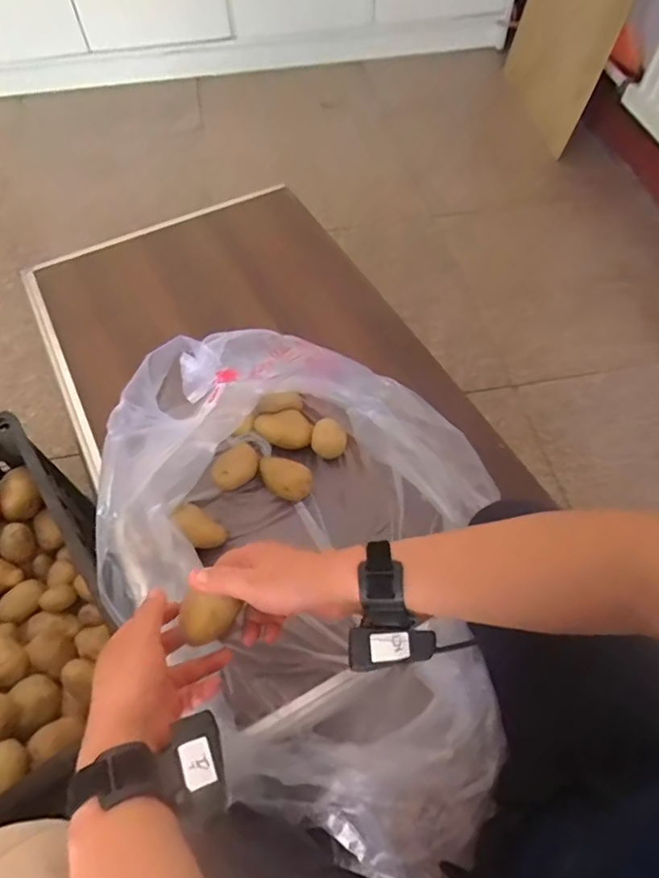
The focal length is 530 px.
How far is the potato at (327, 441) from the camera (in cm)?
75.0
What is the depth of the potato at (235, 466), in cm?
73.9
